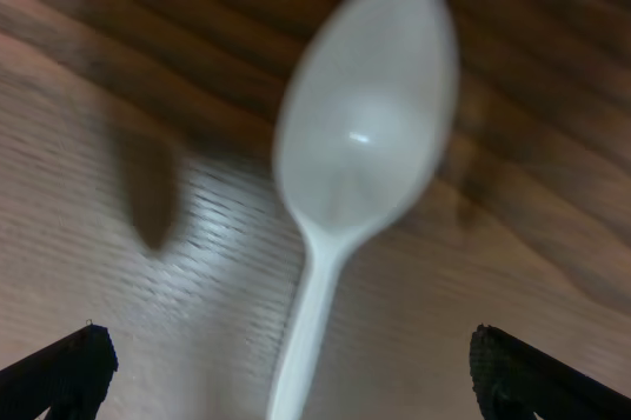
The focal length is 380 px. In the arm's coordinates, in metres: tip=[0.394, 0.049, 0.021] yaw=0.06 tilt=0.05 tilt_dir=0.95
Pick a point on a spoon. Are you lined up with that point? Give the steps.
Spoon: at (369, 104)
Spot straight below the gripper: (281, 278)
Offset right in the picture ~ 0.023 m
Offset up in the picture ~ 0.055 m
Picture right, in the arm's axes = (cos(yaw), sin(yaw)) = (cos(0.06), sin(0.06)) = (0.998, 0.060)
Picture up, in the arm's axes = (-sin(yaw), cos(yaw)) = (-0.060, 0.998)
Move = offset right * picture right + offset up * picture up = 0.023 * (0.998, 0.060) + 0.055 * (-0.060, 0.998) = (0.020, 0.056) m
New position = tip + move = (0.394, 0.049) + (0.020, 0.056) = (0.414, 0.105) m
Distance to move = sqrt(0.020**2 + 0.056**2) = 0.059 m
Lined up (within 0.02 m)? 0.059 >= 0.02, so no
